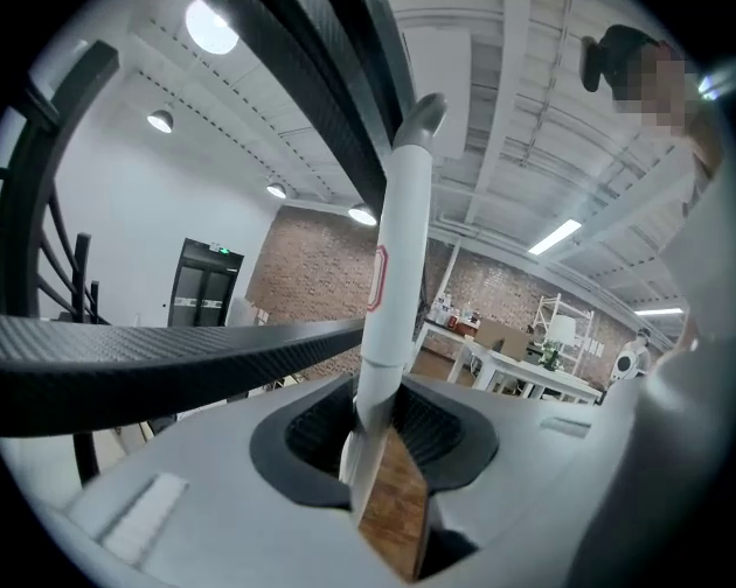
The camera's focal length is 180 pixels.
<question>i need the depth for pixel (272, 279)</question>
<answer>Somewhere near 516.5 cm.</answer>
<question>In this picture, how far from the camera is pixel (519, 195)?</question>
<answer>Approximately 202.5 cm.</answer>
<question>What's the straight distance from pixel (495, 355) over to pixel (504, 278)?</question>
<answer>approx 347.4 cm</answer>
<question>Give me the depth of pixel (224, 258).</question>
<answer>Roughly 446.5 cm from the viewpoint.</answer>
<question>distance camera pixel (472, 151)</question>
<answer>I'd estimate 174.9 cm.</answer>
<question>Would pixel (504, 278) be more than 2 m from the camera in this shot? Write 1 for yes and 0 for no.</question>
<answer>1</answer>
